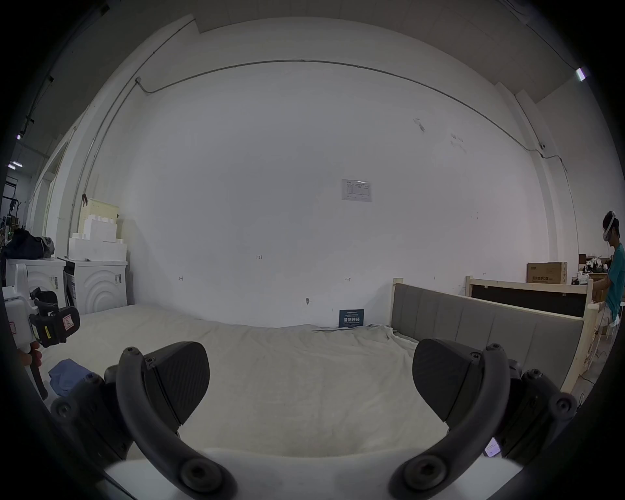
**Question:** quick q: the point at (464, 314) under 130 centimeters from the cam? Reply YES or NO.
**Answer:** YES.

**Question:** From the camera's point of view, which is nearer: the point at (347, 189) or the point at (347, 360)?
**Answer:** point at (347, 360)

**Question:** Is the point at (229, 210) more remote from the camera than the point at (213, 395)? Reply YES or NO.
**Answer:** YES.

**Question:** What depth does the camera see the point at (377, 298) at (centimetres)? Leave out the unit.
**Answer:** 125.2

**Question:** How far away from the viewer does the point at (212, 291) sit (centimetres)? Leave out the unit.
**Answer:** 119.3

